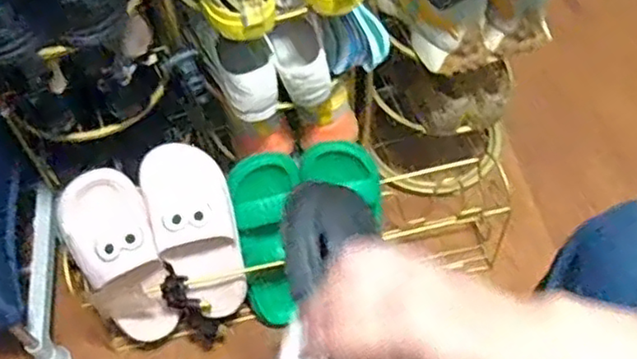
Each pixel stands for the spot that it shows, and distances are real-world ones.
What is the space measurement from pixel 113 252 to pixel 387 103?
18.55 inches

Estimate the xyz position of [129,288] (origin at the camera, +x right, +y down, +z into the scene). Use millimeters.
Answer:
(-262, 151, 902)

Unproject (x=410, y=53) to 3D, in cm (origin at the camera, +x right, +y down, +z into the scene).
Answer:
(12.4, -17.1, 87.8)

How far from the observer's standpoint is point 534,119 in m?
1.19

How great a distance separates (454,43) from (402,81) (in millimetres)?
193

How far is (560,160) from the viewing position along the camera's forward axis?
1.18 meters

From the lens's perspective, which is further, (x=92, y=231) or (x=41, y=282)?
(x=41, y=282)

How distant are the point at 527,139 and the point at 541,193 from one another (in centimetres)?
10.0

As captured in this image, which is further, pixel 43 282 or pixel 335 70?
pixel 43 282

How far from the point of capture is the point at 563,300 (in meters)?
0.38

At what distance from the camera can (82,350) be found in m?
0.98

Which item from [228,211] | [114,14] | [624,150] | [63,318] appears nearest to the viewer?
[114,14]

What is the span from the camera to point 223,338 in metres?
0.97

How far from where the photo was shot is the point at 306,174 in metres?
0.92

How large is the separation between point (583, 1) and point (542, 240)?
0.54 m

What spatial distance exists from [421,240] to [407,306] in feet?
2.33

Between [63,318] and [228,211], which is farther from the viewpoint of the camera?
[63,318]

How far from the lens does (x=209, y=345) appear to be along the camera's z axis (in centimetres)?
97.3

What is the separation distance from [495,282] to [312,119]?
1.325ft

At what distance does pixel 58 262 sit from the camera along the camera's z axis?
3.307 ft

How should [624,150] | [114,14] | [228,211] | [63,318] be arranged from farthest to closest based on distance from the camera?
[624,150] > [63,318] > [228,211] > [114,14]

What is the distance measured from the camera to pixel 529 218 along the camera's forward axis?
3.598ft

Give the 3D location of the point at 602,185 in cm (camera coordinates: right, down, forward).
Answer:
(50.5, 1.1, 116.0)
